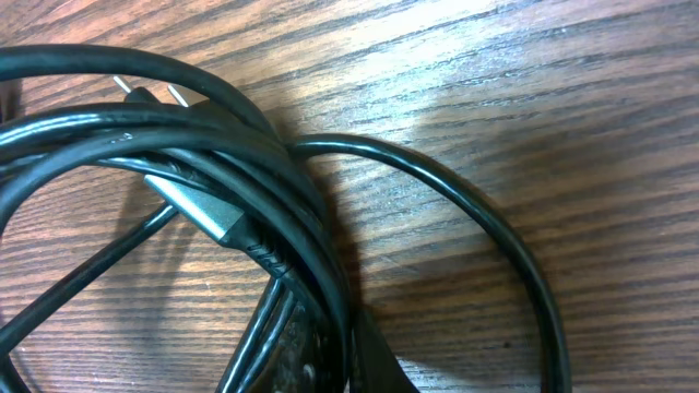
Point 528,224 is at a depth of 8.2 cm.
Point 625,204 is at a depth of 7.5 cm.
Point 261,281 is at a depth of 10.7 cm.
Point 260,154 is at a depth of 7.6 cm.
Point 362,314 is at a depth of 8.7 cm.
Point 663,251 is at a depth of 7.4 cm.
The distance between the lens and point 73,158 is 6.5 cm.
